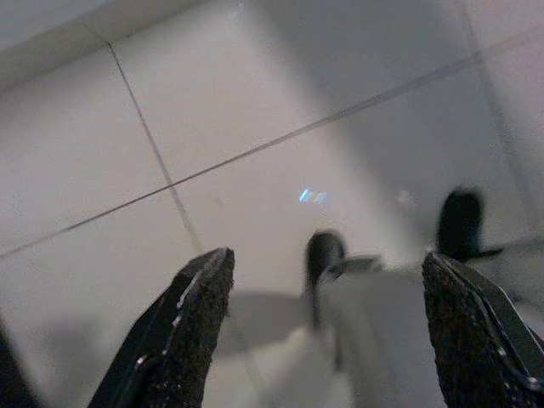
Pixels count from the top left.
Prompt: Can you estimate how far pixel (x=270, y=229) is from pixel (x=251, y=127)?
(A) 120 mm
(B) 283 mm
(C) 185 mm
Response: (C)

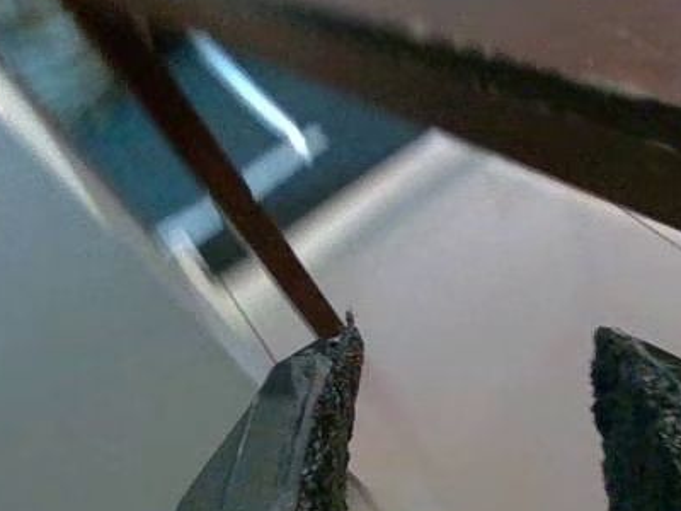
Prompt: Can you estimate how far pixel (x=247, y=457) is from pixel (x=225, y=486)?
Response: 4 mm

